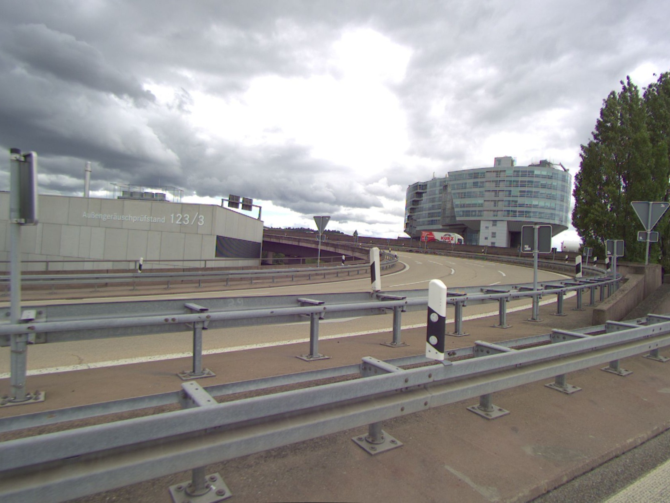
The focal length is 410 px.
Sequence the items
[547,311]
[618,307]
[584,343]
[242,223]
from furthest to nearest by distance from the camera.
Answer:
[242,223] > [547,311] > [618,307] > [584,343]

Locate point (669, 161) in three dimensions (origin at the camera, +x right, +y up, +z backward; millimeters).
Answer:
(28257, 7312, -36442)

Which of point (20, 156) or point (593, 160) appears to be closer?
point (20, 156)

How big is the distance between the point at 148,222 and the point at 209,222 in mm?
8977

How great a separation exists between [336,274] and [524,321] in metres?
16.8

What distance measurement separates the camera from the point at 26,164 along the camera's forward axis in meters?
2.79

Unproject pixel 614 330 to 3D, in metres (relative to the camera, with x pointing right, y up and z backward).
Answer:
(2.95, -0.80, -4.52)

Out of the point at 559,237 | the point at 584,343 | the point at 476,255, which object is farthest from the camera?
the point at 559,237

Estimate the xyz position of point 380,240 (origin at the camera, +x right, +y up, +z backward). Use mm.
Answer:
(8260, 1885, -76368)

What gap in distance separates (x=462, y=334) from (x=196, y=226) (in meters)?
53.6

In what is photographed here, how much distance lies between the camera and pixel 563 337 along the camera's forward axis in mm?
3903

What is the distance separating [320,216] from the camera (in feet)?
78.9

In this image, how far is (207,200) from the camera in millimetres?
54929

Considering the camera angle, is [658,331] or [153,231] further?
[153,231]

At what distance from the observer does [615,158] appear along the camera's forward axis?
3258 centimetres

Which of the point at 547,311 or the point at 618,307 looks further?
the point at 547,311

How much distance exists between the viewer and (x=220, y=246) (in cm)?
5768

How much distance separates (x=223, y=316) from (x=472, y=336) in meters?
3.40

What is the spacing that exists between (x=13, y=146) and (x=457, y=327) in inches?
224

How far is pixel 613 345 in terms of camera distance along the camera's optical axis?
15.1 feet

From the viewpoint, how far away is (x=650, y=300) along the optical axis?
25.7 feet

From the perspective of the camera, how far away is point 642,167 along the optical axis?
103 feet

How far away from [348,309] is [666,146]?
42951 mm
